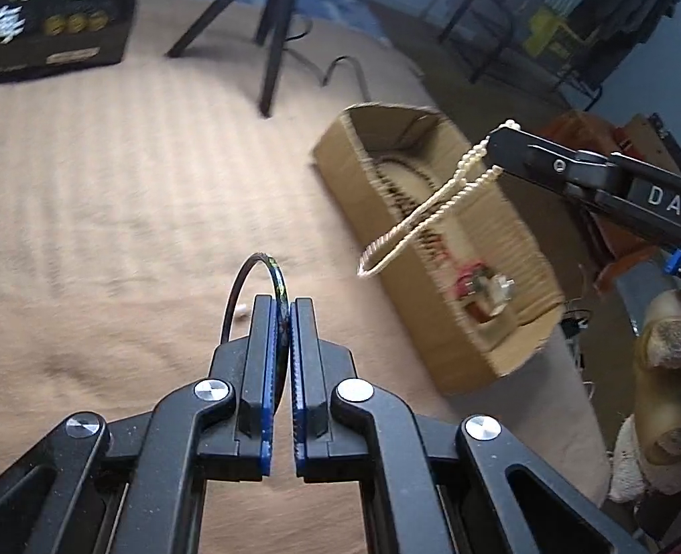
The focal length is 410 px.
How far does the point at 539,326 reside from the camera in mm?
384

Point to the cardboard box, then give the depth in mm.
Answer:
(480, 356), 286 mm

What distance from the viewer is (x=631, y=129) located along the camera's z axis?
1.52 meters

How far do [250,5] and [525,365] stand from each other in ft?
1.91

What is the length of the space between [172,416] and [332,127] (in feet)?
1.04

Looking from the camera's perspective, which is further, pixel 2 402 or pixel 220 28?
pixel 220 28

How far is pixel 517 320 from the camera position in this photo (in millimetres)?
429

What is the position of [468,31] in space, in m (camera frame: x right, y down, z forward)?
(0.834, -1.432, 2.107)

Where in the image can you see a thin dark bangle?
(251, 278)

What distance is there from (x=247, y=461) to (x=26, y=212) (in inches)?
9.92

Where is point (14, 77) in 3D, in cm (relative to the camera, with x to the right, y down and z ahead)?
(-28.0, -16.3, 24.3)

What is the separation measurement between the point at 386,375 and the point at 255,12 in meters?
0.49

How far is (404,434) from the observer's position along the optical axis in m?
0.07

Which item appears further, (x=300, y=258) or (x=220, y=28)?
(x=220, y=28)

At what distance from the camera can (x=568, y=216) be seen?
154.0 centimetres

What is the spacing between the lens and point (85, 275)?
8.87 inches

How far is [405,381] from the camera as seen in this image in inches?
12.64

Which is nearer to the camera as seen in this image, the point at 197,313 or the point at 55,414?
the point at 55,414

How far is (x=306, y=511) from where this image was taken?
0.23 m
